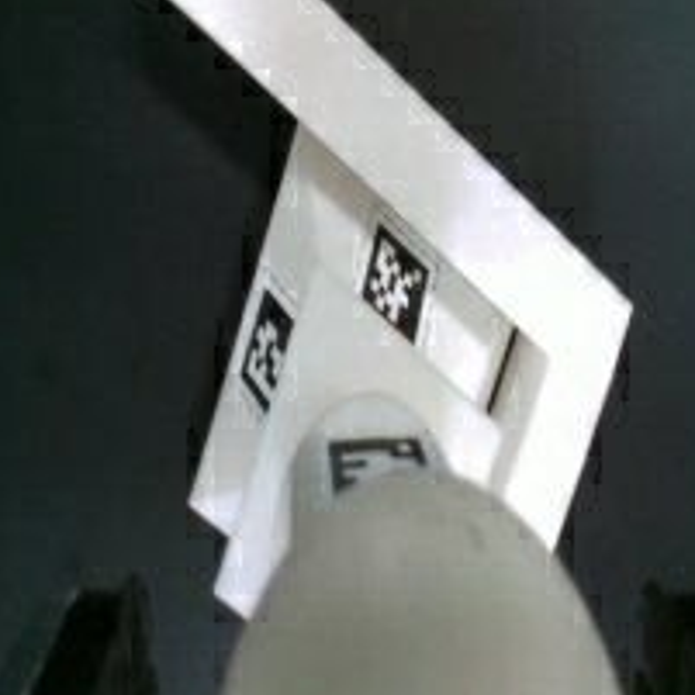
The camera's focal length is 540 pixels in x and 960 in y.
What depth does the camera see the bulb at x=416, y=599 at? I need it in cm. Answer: 7.3 centimetres
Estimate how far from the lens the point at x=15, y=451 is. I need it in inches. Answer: 7.9 inches
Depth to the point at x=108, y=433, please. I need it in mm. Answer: 201 millimetres
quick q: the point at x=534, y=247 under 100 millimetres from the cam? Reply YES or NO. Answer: NO
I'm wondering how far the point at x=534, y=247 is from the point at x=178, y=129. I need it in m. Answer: 0.121 metres
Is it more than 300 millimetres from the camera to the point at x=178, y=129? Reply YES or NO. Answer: NO
